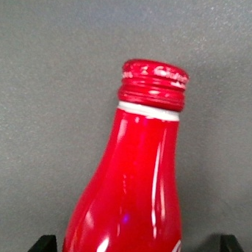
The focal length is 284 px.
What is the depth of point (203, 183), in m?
0.15
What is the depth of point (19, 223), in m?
0.15
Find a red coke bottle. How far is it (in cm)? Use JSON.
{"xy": [123, 225], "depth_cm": 11.2}
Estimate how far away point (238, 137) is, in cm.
14.8
